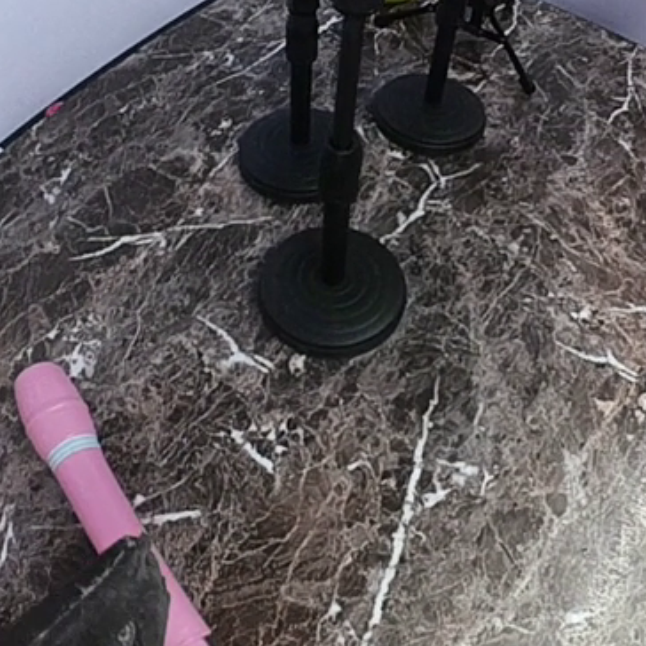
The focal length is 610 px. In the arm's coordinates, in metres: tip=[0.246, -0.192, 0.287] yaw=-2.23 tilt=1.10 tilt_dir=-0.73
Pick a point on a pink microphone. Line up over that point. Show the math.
Pink microphone: pixel (50, 403)
Where the gripper would land: (353, 640)
Error right in the image ≈ -0.194 m
Error up in the image ≈ 0.117 m
Image right, in the arm's axes = (cos(yaw), sin(yaw)) = (cos(-2.23), sin(-2.23)) = (-0.612, -0.790)
Image up, in the arm's axes = (-sin(yaw), cos(yaw)) = (0.790, -0.612)
Move = error right · image right + error up · image up = -0.194 · (-0.612, -0.790) + 0.117 · (0.790, -0.612) = (0.211, 0.082) m
Target = tip + move = (0.246, -0.192) + (0.211, 0.082) = (0.457, -0.110) m
Distance to move = √(0.211² + 0.082²) = 0.226 m
Already lined up (within 0.02 m)? 0.226 ≥ 0.02, so no
